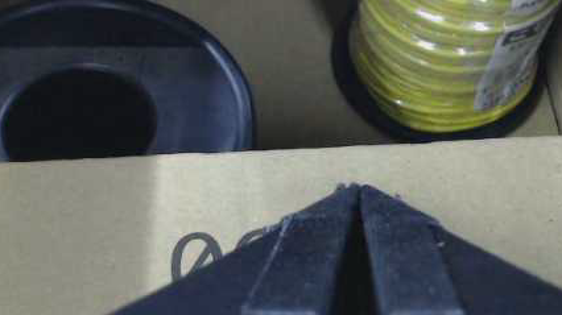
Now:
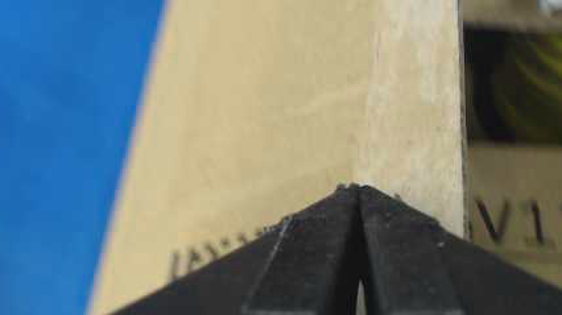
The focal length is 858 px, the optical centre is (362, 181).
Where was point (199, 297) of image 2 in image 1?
on the gripper
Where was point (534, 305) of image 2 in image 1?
on the gripper
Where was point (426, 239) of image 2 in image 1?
on the gripper
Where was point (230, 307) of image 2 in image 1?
on the gripper
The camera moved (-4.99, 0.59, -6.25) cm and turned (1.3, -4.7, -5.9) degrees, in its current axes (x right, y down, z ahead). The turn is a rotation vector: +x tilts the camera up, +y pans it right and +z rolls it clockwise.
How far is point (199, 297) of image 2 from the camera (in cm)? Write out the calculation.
In image 1: it moves with the camera, so can't triangulate
Estimated depth ≈ 10.3 cm
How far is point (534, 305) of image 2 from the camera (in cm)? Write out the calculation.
In image 1: it moves with the camera, so can't triangulate
Estimated depth ≈ 9.7 cm
